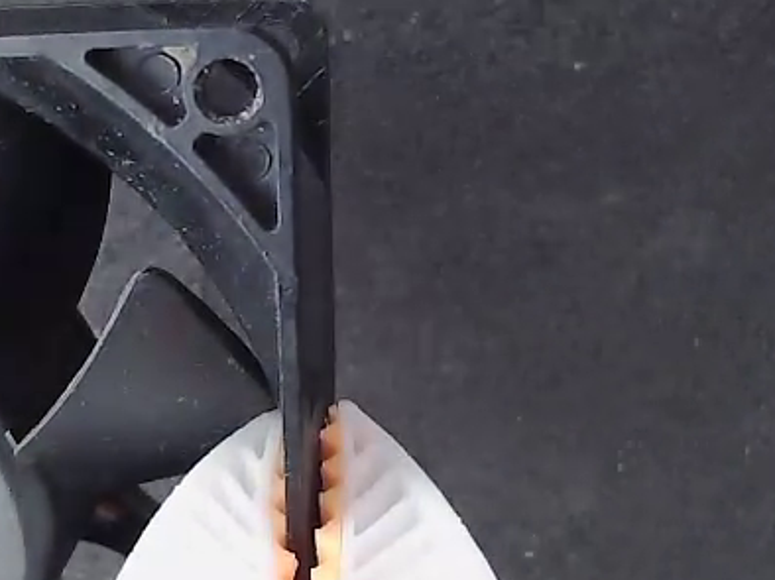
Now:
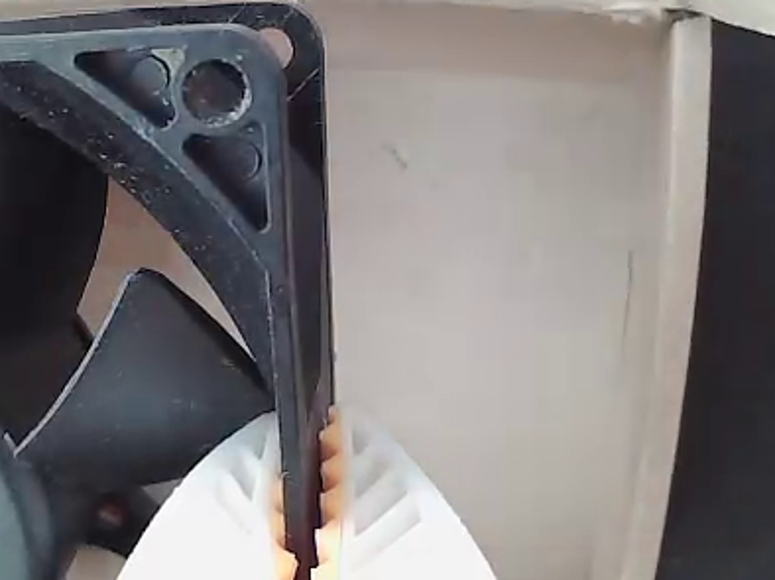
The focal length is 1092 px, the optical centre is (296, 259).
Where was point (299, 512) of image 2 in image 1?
moved
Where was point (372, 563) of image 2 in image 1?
moved
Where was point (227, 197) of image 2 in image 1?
moved
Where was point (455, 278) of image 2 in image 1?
out of view
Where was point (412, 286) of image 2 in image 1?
out of view
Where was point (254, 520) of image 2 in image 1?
moved
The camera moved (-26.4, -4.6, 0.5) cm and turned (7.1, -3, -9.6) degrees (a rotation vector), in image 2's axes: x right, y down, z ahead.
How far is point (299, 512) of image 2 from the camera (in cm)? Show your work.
In image 1: it moved, so can't triangulate
Depth ≈ 13.2 cm
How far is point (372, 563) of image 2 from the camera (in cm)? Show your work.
In image 1: it moved, so can't triangulate
Depth ≈ 12.4 cm
